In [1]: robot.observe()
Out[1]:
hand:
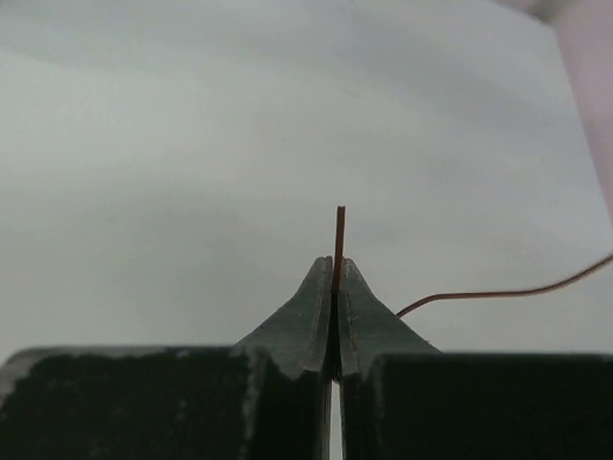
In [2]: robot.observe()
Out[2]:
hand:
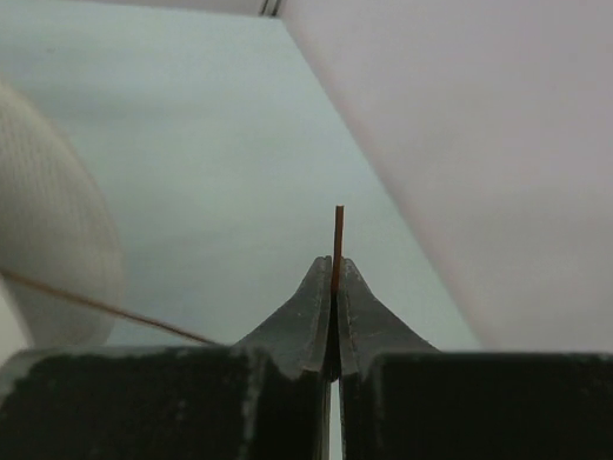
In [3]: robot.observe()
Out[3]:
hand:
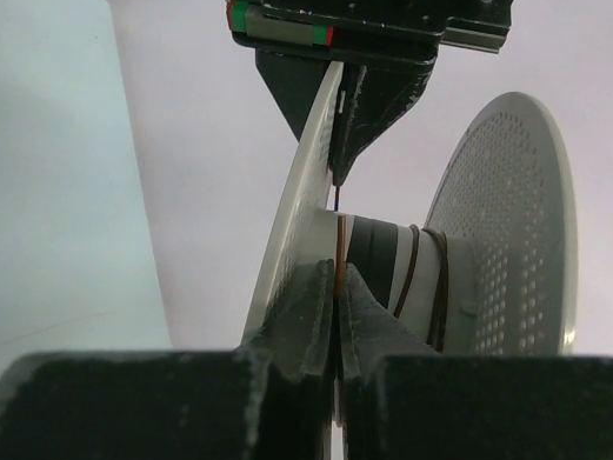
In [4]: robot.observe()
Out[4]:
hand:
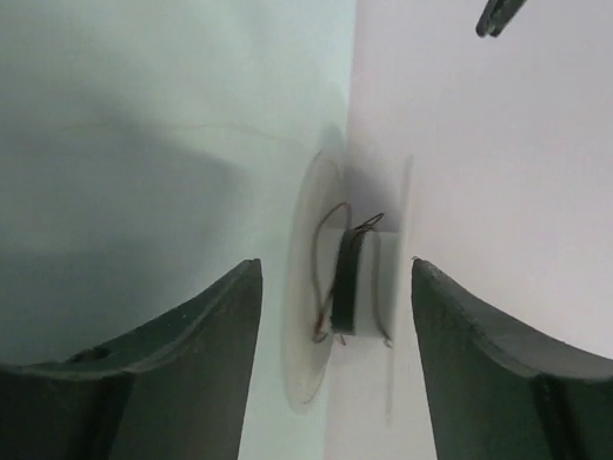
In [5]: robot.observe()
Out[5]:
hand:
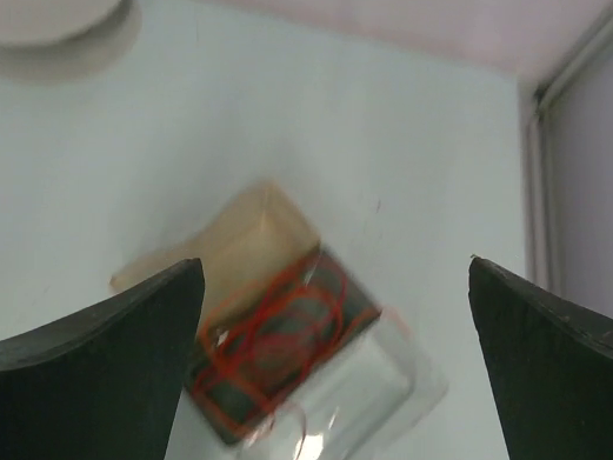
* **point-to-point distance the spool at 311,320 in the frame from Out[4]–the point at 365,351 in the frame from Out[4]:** 12.9 cm
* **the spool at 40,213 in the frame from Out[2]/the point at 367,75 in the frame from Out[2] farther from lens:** The point at 367,75 in the frame from Out[2]
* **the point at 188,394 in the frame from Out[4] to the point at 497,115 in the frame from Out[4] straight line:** 41.8 cm
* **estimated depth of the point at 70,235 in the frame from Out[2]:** 21.2 cm
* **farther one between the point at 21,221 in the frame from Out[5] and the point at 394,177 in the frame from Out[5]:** The point at 394,177 in the frame from Out[5]
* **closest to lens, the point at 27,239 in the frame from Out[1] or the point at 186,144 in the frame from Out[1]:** The point at 27,239 in the frame from Out[1]
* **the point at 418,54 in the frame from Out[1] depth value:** 54.7 cm
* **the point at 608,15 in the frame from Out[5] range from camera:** 50.0 cm
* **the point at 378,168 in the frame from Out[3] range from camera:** 60.8 cm
